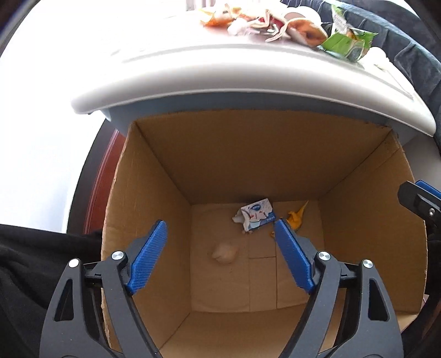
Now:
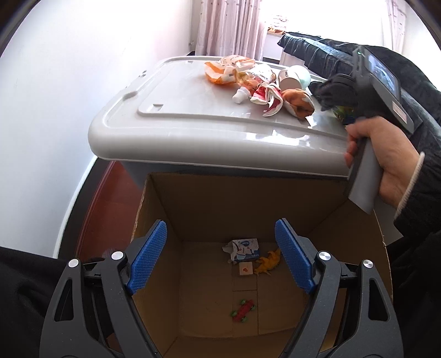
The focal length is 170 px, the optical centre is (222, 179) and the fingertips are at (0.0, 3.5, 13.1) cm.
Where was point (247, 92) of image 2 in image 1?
[243, 21]
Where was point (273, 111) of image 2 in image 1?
[277, 35]
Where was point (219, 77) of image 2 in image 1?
[212, 16]
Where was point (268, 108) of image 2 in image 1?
[270, 34]
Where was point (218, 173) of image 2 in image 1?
[216, 106]
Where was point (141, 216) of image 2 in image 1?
[122, 168]
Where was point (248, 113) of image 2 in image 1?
[247, 40]
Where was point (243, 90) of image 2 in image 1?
[239, 20]
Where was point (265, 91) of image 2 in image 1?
[264, 19]
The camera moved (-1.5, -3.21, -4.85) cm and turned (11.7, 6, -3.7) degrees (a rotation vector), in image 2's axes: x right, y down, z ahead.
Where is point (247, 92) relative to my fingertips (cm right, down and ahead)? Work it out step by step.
In image 1: (243, 21)
Lens distortion: too large to triangulate
Depth by eye ≈ 23.8 cm
Right of the camera ≈ 3.9 cm
Down from the camera ≈ -13.6 cm
From the fingertips = (right, down, depth) - fingertips = (3.9, -13.6, 23.8) - (0.0, 3.5, 13.1) = (3.9, -17.1, 10.7) cm
Would closing now pinch that exact spot? no
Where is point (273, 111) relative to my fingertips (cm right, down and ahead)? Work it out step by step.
In image 1: (277, 35)
Lens distortion: too large to triangulate
Depth by eye ≈ 21.5 cm
Right of the camera ≈ 7.1 cm
Down from the camera ≈ -9.5 cm
From the fingertips = (right, down, depth) - fingertips = (7.1, -9.5, 21.5) - (0.0, 3.5, 13.1) = (7.1, -13.0, 8.4) cm
Would closing now pinch that exact spot? no
